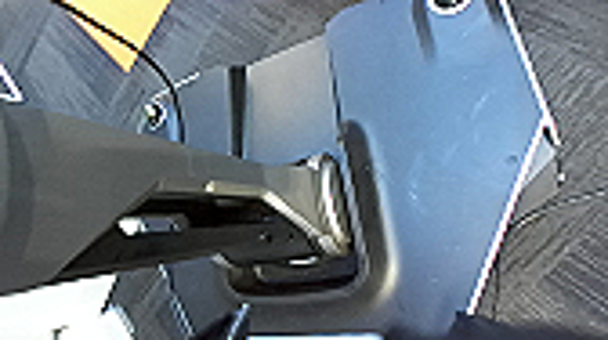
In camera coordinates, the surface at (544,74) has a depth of 23.2 in.
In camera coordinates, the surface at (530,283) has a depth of 22.2 in.
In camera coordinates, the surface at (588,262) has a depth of 21.0 in.
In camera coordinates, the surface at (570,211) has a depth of 21.8 in.
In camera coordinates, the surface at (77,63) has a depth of 48.0 in.
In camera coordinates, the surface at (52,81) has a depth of 50.2 in.
